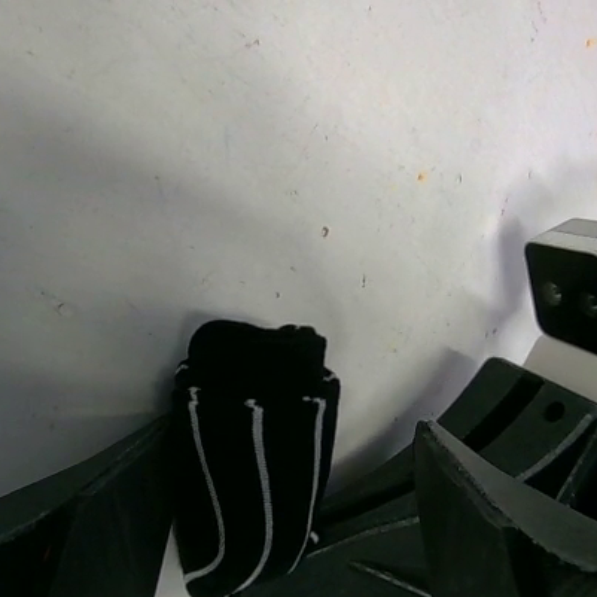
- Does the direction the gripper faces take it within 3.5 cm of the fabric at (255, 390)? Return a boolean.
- true
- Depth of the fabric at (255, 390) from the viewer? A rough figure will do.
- 14 cm
